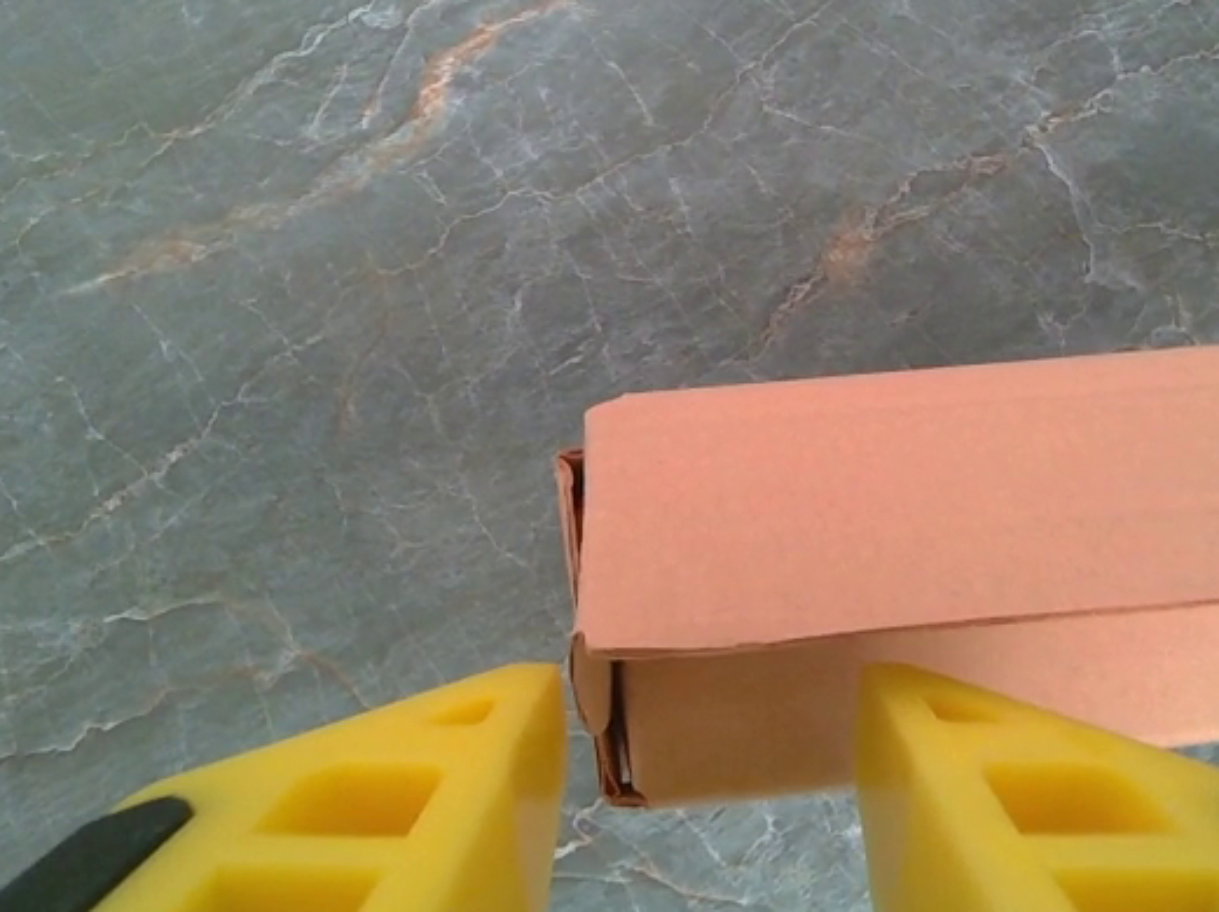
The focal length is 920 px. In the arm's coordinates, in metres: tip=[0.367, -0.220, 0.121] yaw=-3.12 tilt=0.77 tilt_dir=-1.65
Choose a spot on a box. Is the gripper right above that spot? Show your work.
Box: pixel (1014, 503)
Going straight down, the gripper lands at: (709, 707)
Gap right in the picture ≈ 0.031 m
Gap up in the picture ≈ 0.020 m
Picture right, in the arm's axes = (cos(yaw), sin(yaw)) = (cos(-3.12), sin(-3.12)) = (-1.000, -0.022)
Picture up, in the arm's axes = (-sin(yaw), cos(yaw)) = (0.022, -1.000)
Move = gap right * picture right + gap up * picture up = 0.031 * (-1.000, -0.022) + 0.020 * (0.022, -1.000) = (-0.031, -0.021) m
Target = tip + move = (0.367, -0.220) + (-0.031, -0.021) = (0.336, -0.241) m
Length of the move = sqrt((-0.031)^2 + (-0.021)^2) = 0.037 m
Lined up (within 0.02 m)? 0.037 >= 0.02, so no
